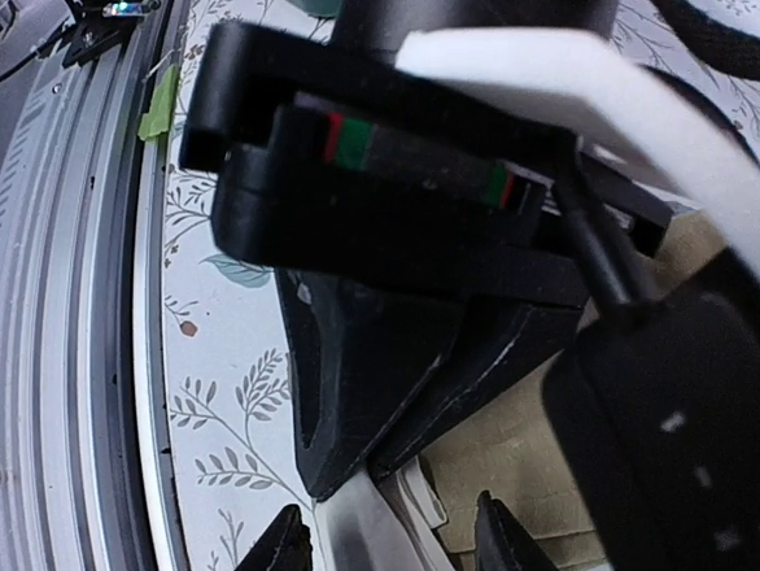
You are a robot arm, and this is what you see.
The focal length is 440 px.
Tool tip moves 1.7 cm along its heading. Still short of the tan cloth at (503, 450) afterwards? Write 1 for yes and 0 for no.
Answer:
1
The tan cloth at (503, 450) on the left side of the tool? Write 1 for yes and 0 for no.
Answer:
0
